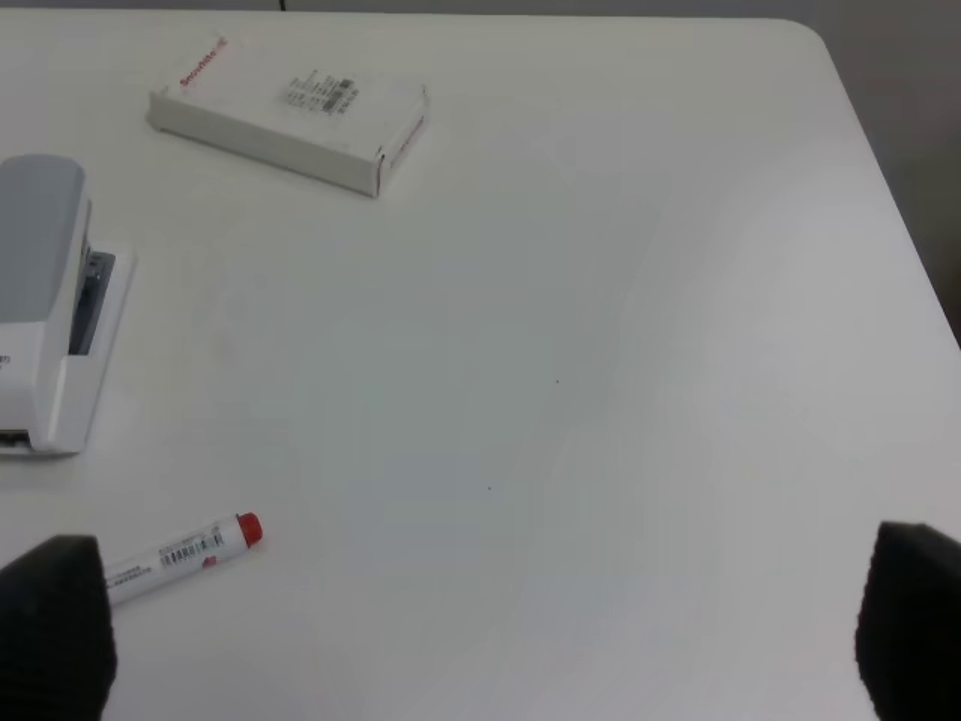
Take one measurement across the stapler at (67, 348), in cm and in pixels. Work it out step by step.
Actual span: about 13.8 cm
Edges: (67, 158), (67, 454)
Span in the image = 454 - 158 = 296 px
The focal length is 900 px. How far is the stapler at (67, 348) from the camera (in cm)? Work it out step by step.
Depth = focal length * actual span / span in the image = 900 * 13.8 / 296 = 42.0 cm
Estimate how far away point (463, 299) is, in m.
0.493
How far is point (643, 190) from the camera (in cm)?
55.2
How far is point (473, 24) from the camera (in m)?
0.649
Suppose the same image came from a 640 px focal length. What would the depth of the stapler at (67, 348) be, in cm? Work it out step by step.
Depth = focal length * actual span / span in the image = 640 * 13.8 / 296 = 29.8 cm
